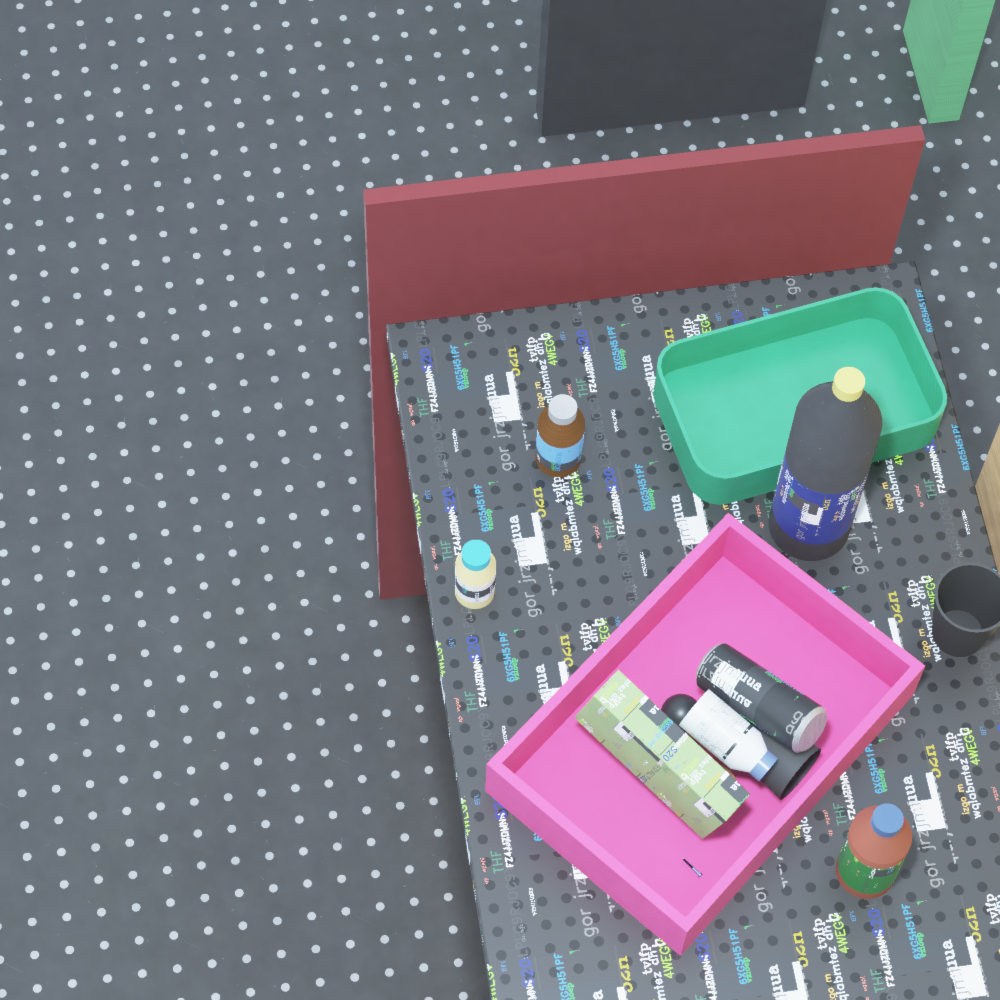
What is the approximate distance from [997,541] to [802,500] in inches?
34.02

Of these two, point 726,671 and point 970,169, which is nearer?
point 726,671

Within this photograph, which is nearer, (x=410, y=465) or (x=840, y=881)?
(x=840, y=881)

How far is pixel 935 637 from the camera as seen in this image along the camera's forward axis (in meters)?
2.791

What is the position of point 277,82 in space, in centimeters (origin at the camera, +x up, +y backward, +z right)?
(66.1, -420.6, -35.2)

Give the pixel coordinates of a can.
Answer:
(761, 697)

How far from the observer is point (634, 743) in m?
2.616

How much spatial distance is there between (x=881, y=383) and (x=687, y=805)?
1.910 ft

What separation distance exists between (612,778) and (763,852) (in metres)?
0.180

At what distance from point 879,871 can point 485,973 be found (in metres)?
1.058

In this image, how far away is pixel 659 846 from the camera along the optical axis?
2.689 m

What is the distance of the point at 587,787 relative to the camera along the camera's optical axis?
271.6 centimetres

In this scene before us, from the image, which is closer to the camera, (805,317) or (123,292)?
(805,317)

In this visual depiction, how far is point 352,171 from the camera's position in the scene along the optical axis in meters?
4.131

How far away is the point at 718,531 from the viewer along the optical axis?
2774mm

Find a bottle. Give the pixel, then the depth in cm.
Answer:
(728, 736), 264.1 cm

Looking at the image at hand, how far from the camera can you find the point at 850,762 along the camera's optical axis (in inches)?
107.24

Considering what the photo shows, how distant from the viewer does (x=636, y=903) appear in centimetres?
262.1

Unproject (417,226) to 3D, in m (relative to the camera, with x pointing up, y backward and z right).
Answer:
(0.304, -2.952, -0.092)
